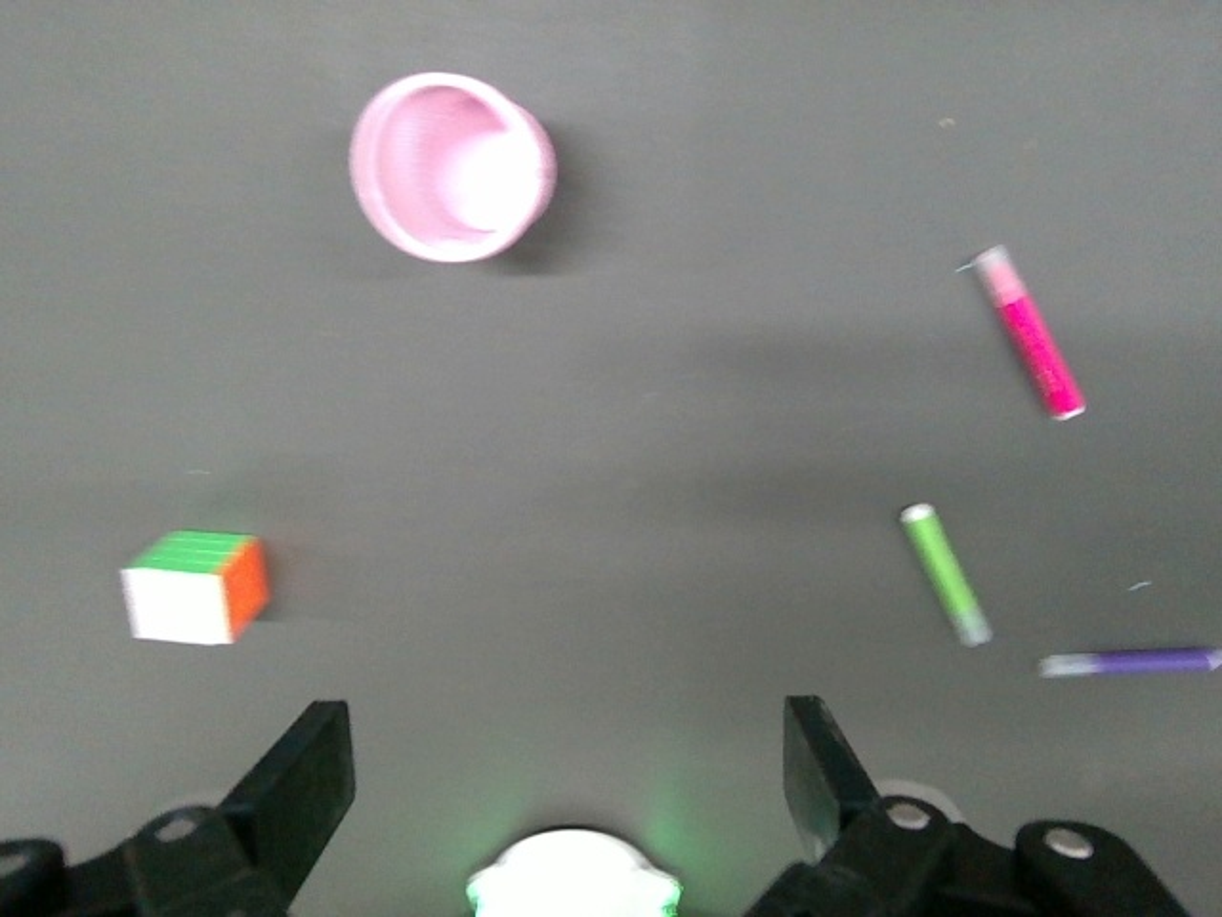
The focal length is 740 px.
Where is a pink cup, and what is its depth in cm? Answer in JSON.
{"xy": [455, 165], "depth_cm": 44.9}
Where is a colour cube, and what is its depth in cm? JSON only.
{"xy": [197, 587], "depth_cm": 51.9}
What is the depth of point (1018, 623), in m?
0.57
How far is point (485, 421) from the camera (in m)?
0.52
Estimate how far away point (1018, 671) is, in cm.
58.9
